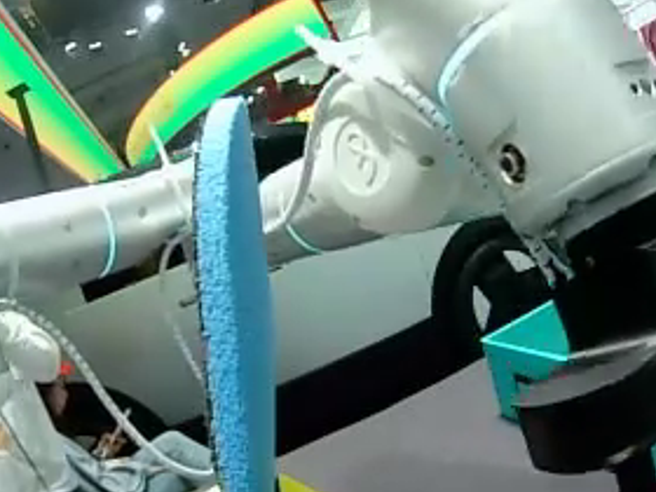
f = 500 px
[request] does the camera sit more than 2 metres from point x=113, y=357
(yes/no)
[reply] yes
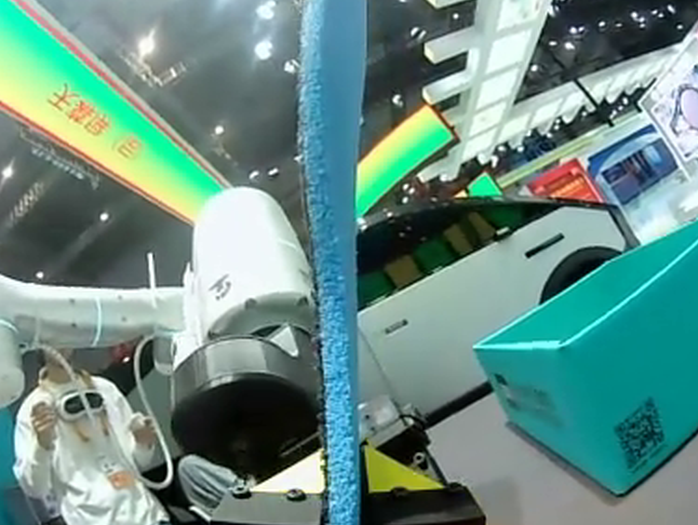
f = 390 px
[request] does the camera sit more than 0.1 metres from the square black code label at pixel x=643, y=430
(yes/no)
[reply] yes
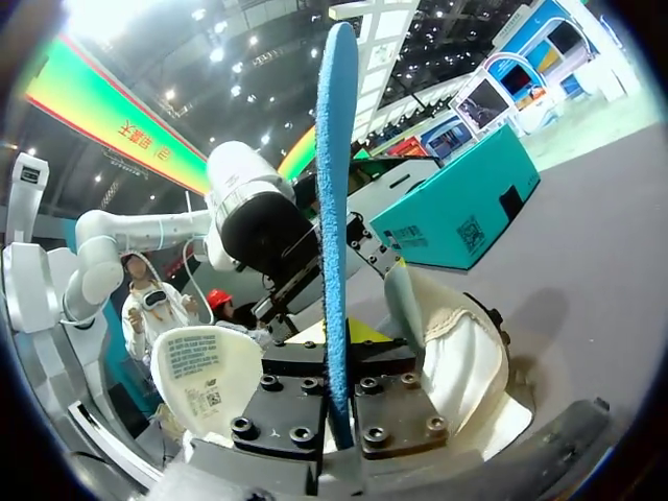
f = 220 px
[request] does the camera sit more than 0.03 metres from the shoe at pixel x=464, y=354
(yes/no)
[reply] yes
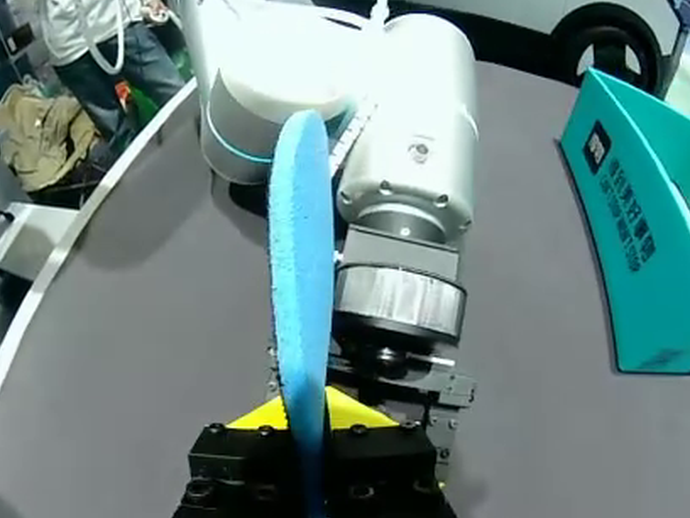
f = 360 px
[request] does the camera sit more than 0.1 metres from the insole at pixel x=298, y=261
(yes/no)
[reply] no
